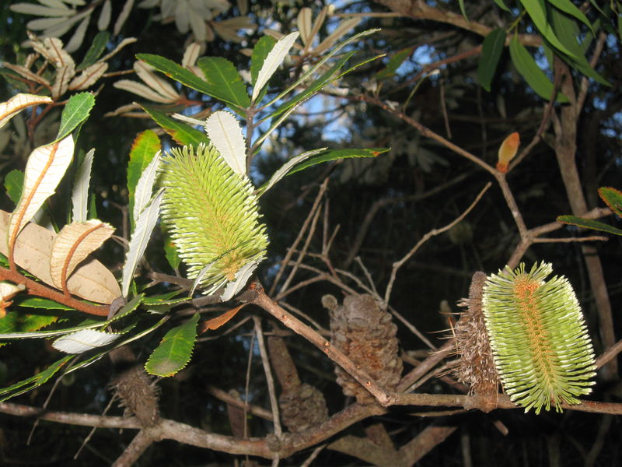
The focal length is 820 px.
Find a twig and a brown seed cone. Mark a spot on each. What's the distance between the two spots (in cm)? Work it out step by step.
Twig: pixel (319, 344), depth ≈ 56.9 cm
Brown seed cone: pixel (476, 347), depth ≈ 60.0 cm
Gap across the image ≈ 11.4 cm
Depth gap = 60.0 - 56.9 = 3.1 cm
Straight-line distance = √(gap across the image² + depth gap²) = √(11.4² + 3.1²) = 11.8 cm
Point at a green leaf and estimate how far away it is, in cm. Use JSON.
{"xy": [189, 78], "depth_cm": 60.1}
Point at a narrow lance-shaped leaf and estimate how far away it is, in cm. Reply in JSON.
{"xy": [40, 183], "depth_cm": 49.5}
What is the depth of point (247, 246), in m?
0.57
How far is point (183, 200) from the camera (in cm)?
57.0
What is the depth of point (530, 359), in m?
0.55
